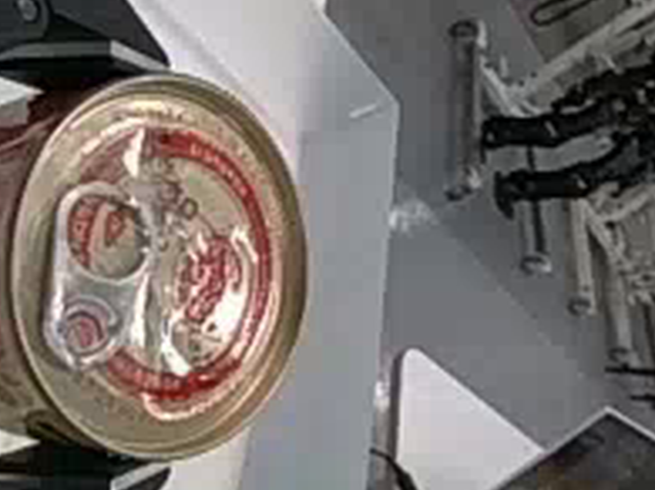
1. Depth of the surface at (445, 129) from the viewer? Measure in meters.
Estimated at 3.288 meters.
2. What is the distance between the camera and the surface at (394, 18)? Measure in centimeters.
About 324.4 centimeters.
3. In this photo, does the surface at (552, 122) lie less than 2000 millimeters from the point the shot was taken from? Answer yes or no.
no
